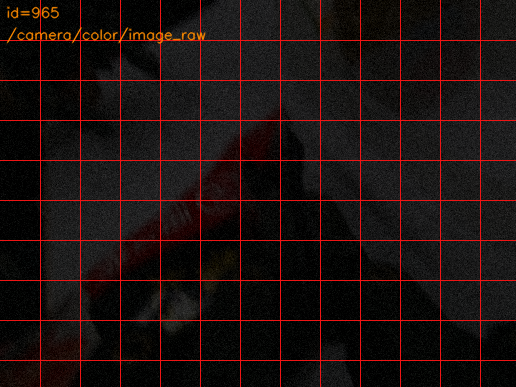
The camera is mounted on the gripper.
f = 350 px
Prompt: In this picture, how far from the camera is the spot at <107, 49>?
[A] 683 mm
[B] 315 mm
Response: B

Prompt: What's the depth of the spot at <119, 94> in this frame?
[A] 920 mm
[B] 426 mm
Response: B

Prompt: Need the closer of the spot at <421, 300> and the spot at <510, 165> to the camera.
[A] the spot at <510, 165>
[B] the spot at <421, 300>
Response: B

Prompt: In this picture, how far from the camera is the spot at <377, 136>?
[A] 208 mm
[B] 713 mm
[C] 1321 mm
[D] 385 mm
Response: A

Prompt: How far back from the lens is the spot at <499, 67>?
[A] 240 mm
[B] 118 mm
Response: A

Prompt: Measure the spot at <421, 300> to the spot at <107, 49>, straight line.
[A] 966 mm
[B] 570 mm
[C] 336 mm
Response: C

